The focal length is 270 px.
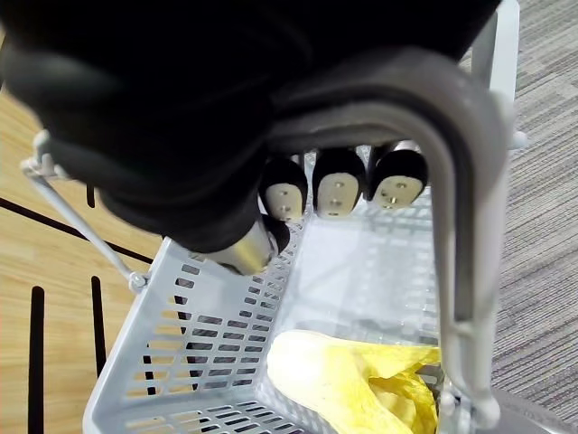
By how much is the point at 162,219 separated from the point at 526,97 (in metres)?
0.827

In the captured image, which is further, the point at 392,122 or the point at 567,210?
the point at 567,210

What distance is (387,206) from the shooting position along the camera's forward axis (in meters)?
0.100

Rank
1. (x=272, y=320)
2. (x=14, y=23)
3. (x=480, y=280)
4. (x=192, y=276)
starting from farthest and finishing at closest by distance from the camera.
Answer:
(x=272, y=320) → (x=192, y=276) → (x=480, y=280) → (x=14, y=23)

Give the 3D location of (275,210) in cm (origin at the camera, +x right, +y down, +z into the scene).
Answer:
(-0.2, -0.7, 10.3)

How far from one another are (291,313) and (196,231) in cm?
31.5

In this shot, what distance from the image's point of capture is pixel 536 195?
0.532 m

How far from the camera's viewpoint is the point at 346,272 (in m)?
0.354

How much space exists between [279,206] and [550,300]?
0.628 metres

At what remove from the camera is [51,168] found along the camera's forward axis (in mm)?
221

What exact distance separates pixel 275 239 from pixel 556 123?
76.3cm

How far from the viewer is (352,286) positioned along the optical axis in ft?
1.130

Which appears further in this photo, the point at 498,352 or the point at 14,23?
the point at 498,352

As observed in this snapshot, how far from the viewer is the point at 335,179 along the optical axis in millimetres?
89

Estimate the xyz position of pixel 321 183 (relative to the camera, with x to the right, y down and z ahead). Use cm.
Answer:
(1.3, -1.5, 9.1)

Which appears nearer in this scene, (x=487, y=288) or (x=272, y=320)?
(x=487, y=288)

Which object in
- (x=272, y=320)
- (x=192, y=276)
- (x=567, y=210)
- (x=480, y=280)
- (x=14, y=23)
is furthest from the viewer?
(x=567, y=210)

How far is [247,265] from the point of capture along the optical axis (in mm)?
104

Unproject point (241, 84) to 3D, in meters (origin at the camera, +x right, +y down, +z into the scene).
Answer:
(-0.008, -0.027, 0.051)

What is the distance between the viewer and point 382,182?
0.090 metres

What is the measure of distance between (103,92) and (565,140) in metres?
0.802

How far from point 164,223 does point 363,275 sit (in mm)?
310

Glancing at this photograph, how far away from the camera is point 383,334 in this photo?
0.315m
